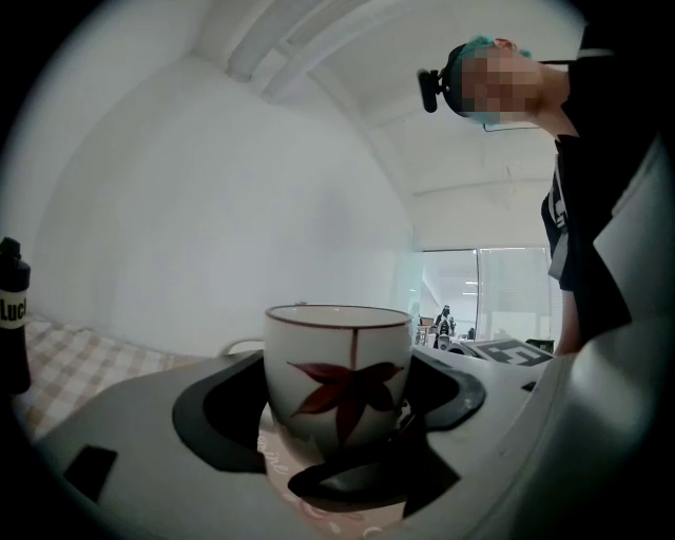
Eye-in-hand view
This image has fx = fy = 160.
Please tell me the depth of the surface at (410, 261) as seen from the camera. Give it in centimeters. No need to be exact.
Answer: Roughly 207 centimeters.
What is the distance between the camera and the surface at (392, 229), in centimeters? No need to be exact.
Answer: Approximately 160 centimeters.
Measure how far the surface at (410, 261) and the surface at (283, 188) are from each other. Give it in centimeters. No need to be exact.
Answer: I get 191 centimeters.
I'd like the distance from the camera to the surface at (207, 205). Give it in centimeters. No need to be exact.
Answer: The camera is 42 centimeters from the surface at (207, 205).
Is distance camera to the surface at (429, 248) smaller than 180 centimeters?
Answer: No
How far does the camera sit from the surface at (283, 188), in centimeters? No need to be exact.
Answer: Depth: 65 centimeters.
